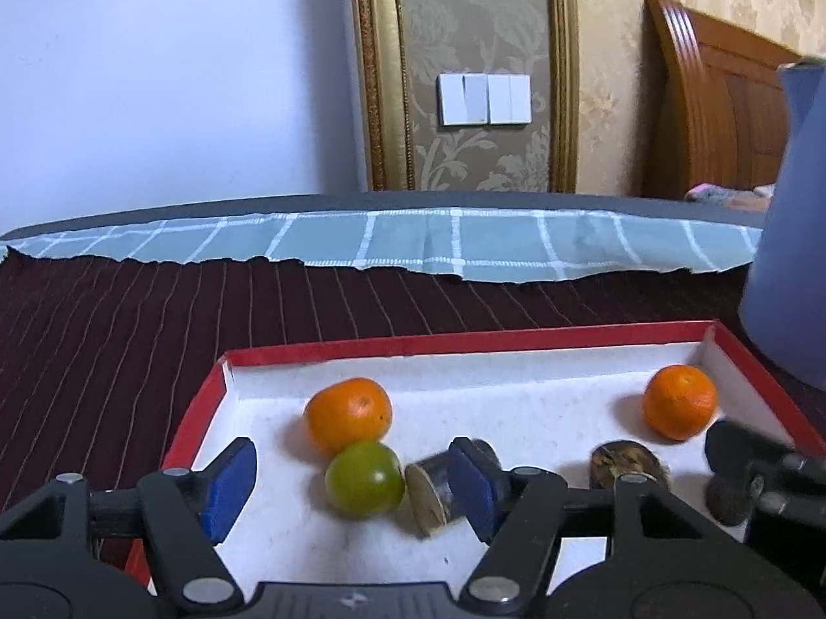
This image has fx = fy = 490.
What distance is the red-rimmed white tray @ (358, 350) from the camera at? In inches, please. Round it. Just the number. 11
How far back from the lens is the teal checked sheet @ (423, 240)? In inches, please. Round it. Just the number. 18
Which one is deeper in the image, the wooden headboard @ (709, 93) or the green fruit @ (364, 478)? wooden headboard
